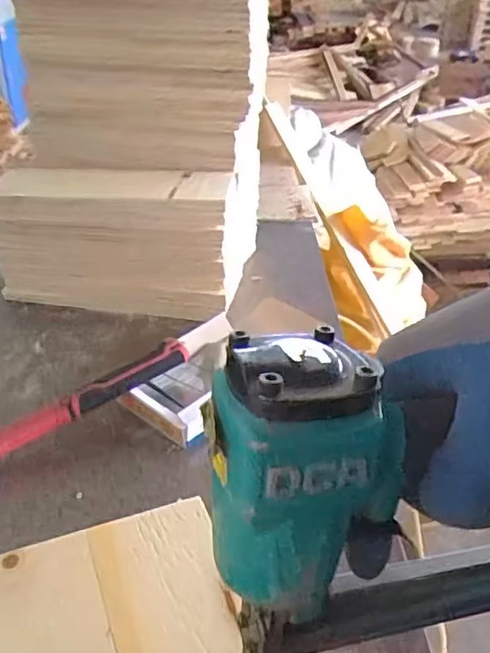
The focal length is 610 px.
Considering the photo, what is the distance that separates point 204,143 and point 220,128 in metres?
0.034

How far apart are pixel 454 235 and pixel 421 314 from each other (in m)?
0.713

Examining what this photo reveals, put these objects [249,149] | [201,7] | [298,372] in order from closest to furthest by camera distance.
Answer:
1. [298,372]
2. [201,7]
3. [249,149]

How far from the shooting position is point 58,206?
2.840 ft

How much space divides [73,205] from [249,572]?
72.4 cm

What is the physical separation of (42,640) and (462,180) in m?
2.422

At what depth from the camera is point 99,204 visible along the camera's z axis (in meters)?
0.855

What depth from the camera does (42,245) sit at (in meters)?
0.906

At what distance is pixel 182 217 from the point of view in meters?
0.833

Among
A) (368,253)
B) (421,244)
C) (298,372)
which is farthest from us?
(421,244)

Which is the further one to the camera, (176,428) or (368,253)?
(368,253)

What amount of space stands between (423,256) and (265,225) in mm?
1450

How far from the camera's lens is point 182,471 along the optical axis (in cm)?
64.6

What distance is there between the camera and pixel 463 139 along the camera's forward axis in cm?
254.4

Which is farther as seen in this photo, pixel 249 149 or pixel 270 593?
pixel 249 149

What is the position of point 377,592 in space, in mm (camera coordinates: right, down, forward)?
(61, 123, 284)

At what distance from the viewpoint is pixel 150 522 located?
1.189ft

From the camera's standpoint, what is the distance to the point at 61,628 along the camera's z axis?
0.310 m

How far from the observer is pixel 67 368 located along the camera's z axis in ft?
2.607

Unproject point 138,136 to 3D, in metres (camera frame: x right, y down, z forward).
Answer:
(-0.166, -0.298, 0.951)

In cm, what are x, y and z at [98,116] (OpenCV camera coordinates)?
(-23.2, -33.2, 95.7)

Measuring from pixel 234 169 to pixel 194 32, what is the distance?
19.7cm

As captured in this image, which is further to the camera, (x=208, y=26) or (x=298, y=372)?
(x=208, y=26)
